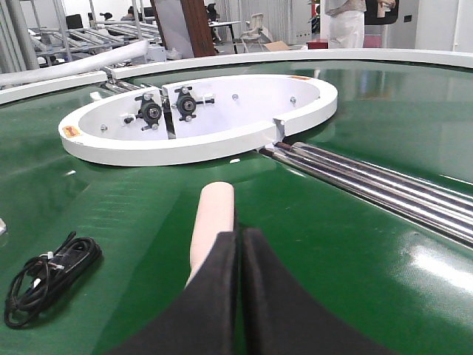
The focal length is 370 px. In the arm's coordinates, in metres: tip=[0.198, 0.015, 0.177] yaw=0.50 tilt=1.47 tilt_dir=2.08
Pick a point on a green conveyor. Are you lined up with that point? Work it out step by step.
Green conveyor: at (363, 260)
Where the gripper would land if lowered vertically: below the picture
Gap right in the picture ≈ 0.113 m
Gap up in the picture ≈ 0.188 m
Picture right, in the arm's axes = (cos(yaw), sin(yaw)) = (cos(0.50), sin(0.50)) = (0.878, 0.479)
Picture up, in the arm's axes = (-sin(yaw), cos(yaw)) = (-0.479, 0.878)
Move = gap right × picture right + gap up × picture up = 0.113 × (0.878, 0.479) + 0.188 × (-0.479, 0.878) = (0.009, 0.219) m
Target = tip + move = (0.198, 0.015) + (0.009, 0.219) = (0.207, 0.234) m
Distance to move = √(0.009² + 0.219²) = 0.219 m
Lined up (within 0.02 m)? 0.219 ≥ 0.02, so no
